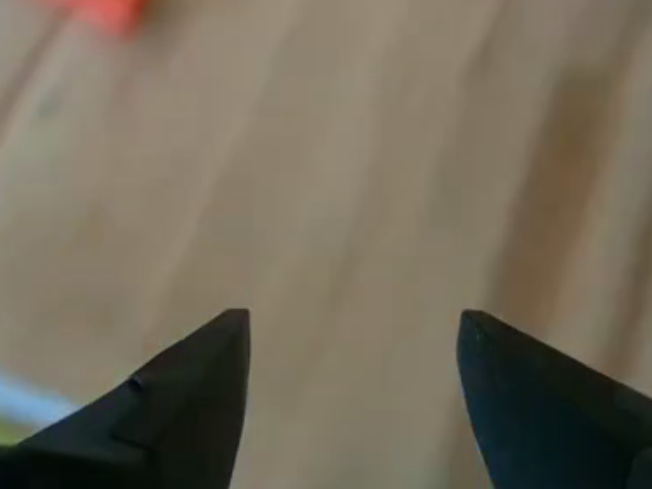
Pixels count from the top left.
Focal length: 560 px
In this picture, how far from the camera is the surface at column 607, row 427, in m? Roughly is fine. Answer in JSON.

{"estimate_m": 0.07}

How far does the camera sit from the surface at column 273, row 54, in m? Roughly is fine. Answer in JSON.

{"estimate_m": 0.26}

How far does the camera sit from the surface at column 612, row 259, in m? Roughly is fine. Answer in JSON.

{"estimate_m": 0.29}

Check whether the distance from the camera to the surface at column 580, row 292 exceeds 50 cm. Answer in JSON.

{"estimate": false}

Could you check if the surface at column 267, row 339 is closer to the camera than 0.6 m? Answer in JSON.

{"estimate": true}

